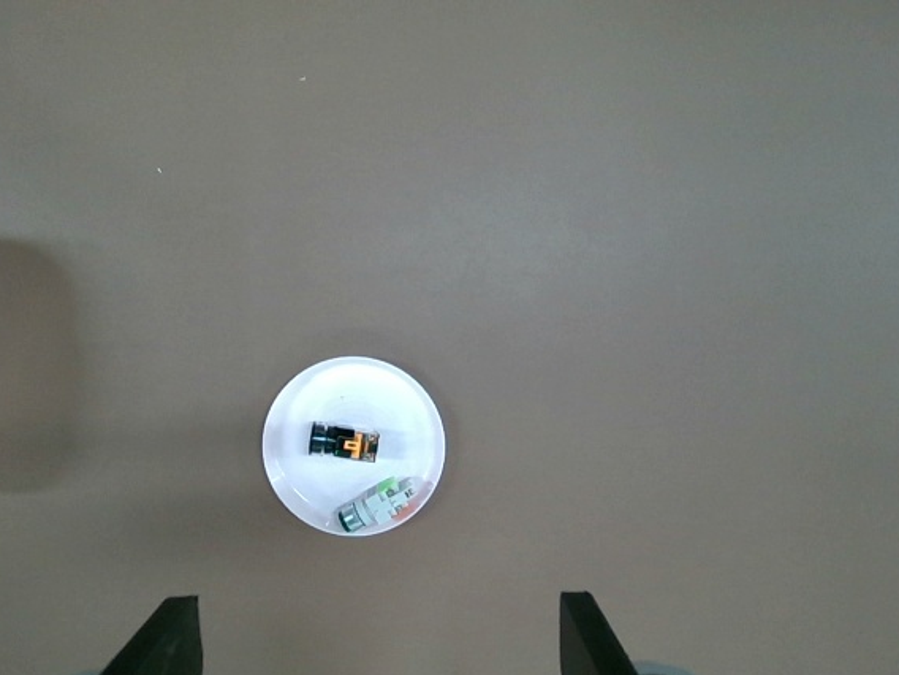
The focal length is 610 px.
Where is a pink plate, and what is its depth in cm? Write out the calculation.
Pixel: (303, 477)
Opposite edges: (261, 446), (445, 446)
Apparent span = 445 − 261 = 184 px
Physical span ≈ 18.6 cm
Distance from the camera = focal length × physical span ÷ apparent span = 610 × 18.6 ÷ 184 = 61.7 cm
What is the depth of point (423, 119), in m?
0.61
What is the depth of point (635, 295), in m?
0.63
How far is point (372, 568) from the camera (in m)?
0.65
